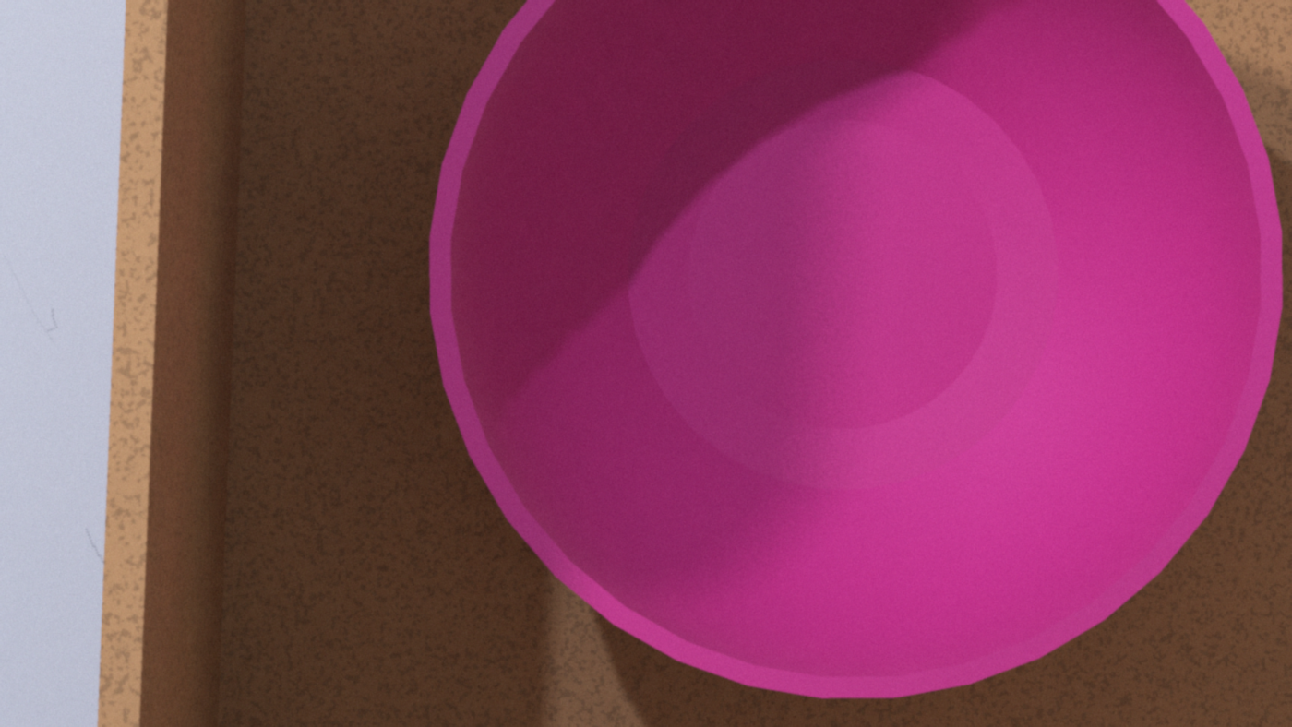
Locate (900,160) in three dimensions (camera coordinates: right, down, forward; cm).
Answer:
(3.8, -3.0, 72.6)

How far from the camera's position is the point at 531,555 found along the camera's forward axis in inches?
28.78

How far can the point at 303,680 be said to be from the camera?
2.399ft

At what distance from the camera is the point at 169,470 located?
0.640m

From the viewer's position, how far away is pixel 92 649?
73.4 centimetres

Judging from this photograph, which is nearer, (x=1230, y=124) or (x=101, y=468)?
(x=1230, y=124)

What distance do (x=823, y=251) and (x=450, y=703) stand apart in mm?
88

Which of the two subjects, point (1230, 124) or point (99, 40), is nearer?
point (1230, 124)

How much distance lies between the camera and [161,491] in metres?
0.631

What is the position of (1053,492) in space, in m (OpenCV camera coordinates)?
(0.060, 0.019, 0.714)

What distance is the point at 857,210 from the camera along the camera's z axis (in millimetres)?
726

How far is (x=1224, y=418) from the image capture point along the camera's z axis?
2.249ft

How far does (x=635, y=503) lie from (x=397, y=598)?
1.71 inches

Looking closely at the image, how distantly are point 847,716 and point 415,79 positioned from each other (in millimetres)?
116

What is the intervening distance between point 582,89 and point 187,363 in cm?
8.3

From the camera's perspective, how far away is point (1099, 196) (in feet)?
2.358
